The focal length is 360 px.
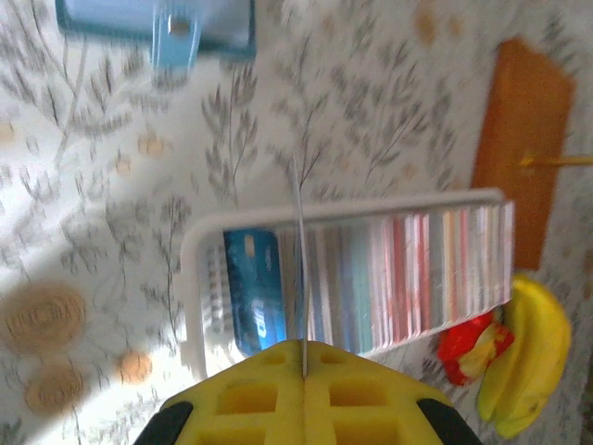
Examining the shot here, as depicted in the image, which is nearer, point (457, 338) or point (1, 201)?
point (1, 201)

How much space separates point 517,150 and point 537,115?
4.8 cm

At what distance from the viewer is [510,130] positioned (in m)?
0.341

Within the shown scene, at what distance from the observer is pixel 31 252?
18.1 centimetres

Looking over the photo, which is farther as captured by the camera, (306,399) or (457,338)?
(457,338)

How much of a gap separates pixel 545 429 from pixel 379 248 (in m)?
0.457

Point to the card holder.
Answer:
[157, 23]

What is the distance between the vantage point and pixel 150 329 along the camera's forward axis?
21.4 cm

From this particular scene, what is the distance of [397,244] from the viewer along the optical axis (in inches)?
9.00

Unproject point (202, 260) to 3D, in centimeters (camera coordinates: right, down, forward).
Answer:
(-6.0, 2.4, 22.3)

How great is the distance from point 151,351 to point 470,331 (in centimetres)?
25.4

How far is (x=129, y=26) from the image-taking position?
0.186 metres

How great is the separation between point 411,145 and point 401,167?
0.022 metres

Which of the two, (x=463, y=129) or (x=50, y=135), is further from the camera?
(x=463, y=129)

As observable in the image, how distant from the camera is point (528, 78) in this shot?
0.345 m

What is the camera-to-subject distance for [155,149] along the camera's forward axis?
205 millimetres

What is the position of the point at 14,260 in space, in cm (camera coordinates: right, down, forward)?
(-14.2, 1.9, 17.9)

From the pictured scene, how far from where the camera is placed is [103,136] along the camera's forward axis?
7.56 inches
